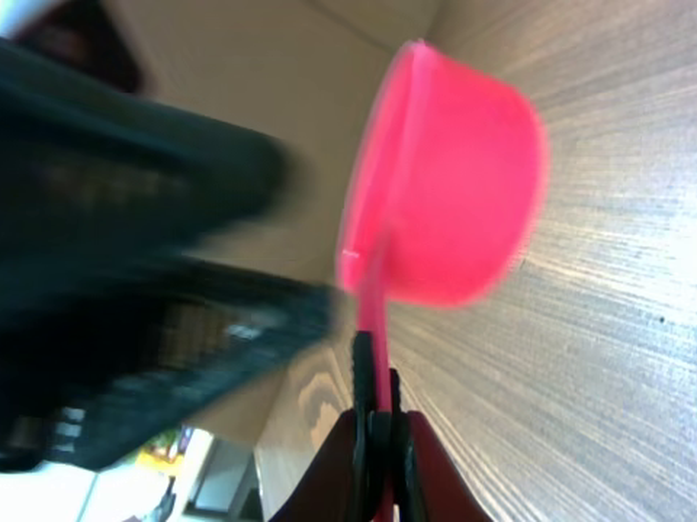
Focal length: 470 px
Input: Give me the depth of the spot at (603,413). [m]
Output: Maybe 0.222 meters.
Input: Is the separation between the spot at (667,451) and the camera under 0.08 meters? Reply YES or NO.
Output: NO
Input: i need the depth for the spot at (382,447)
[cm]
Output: 8.3 centimeters.
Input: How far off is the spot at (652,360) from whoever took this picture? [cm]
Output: It's 20.8 centimeters away.
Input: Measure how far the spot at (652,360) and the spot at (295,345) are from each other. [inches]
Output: Best guess: 7.0 inches.
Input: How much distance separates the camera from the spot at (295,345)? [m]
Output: It's about 0.126 meters away.
